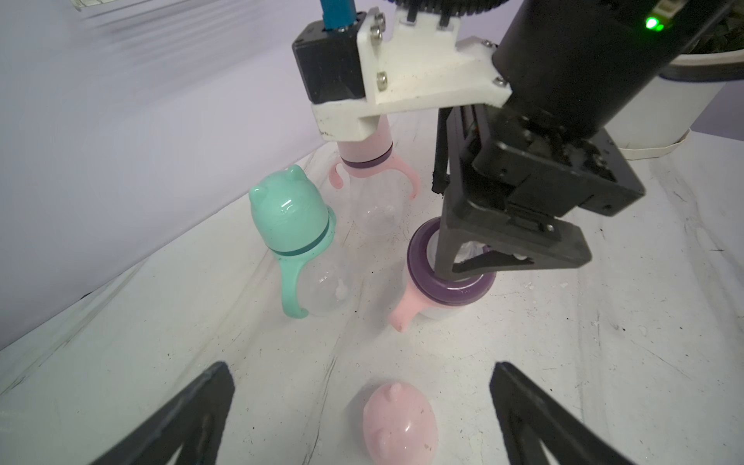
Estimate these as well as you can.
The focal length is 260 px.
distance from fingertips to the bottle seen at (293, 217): 16 centimeters
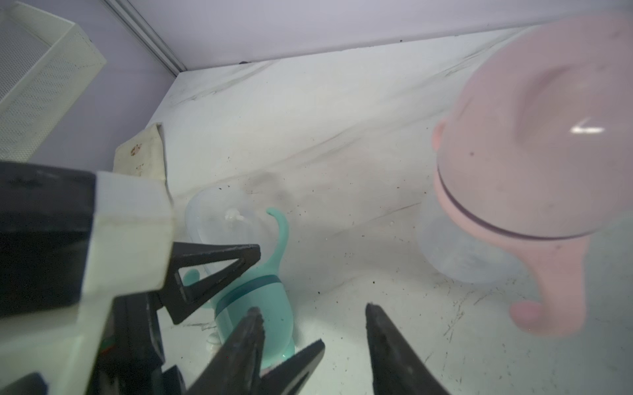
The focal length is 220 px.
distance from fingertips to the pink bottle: 10 centimeters
